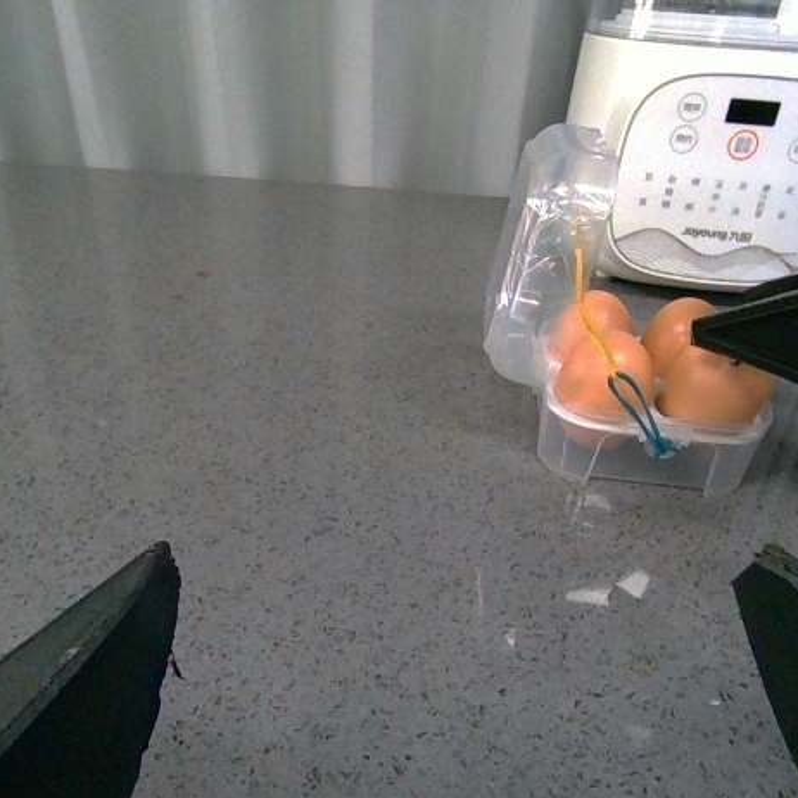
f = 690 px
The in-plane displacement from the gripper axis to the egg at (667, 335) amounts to 4.8 inches right and 2.4 inches down.
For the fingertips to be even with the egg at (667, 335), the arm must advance 9.1 inches.
